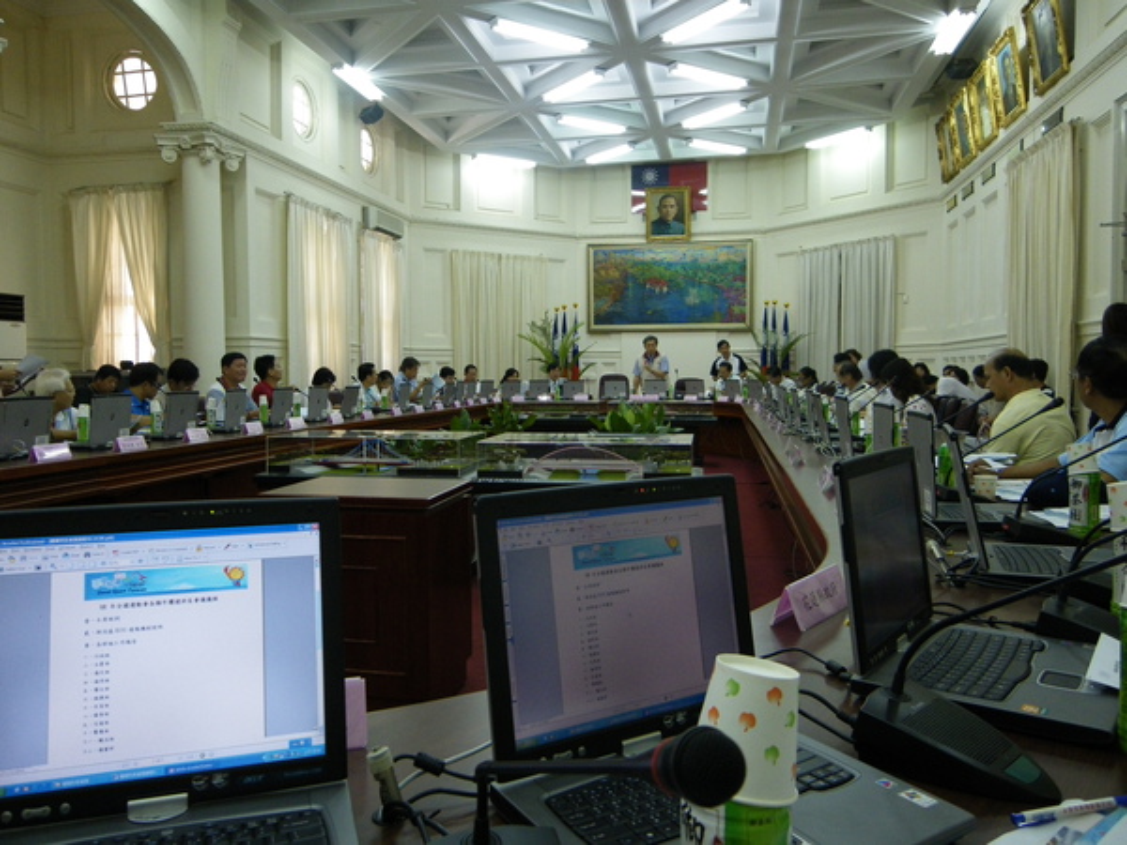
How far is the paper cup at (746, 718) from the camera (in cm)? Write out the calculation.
Opposite edges: (749, 656), (747, 805)
Actual size ≈ 9.7 cm
Size in pixels = √((749 - 747)² + (805 - 656)²) = 149 px
Focal length ≈ 910 px
Depth = focal length · actual size / size in pixels = 910 · 9.7 / 149 = 59.2 cm
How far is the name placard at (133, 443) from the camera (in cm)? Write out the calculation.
Opposite edges: (113, 446), (148, 444)
Actual size ≈ 18.8 cm
Size in pixels = √((148 - 113)² + (446 - 444)²) = 35 px
Depth = focal length · actual size / size in pixels = 910 · 18.8 / 35 = 488.8 cm
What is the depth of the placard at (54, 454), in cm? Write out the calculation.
Opposite edges: (31, 455), (71, 450)
Actual size ≈ 18.7 cm
Size in pixels = √((71 - 31)² + (455 - 450)²) = 40 px
Depth = focal length · actual size / size in pixels = 910 · 18.7 / 40 = 425.4 cm
